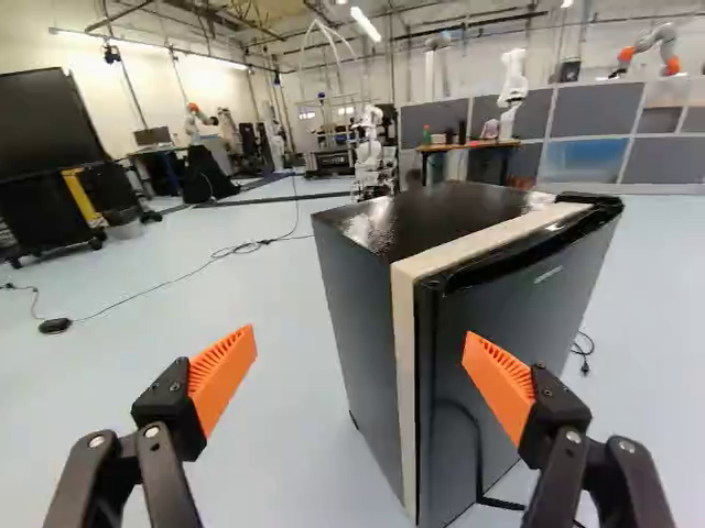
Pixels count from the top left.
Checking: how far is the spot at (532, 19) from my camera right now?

about 603.6 centimeters

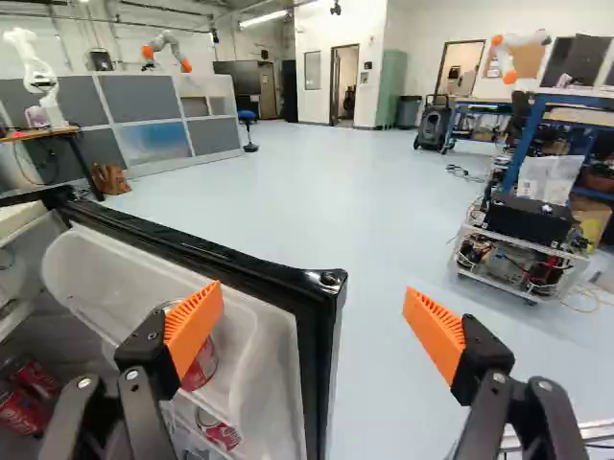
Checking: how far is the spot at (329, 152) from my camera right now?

about 440.5 centimeters

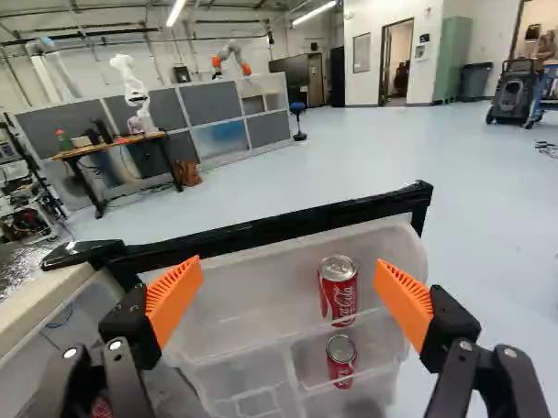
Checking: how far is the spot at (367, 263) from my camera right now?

about 33.5 centimeters

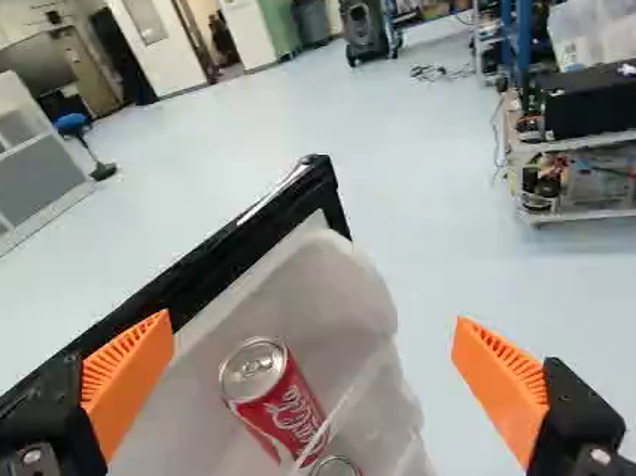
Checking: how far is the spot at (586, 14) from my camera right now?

about 115.1 centimeters

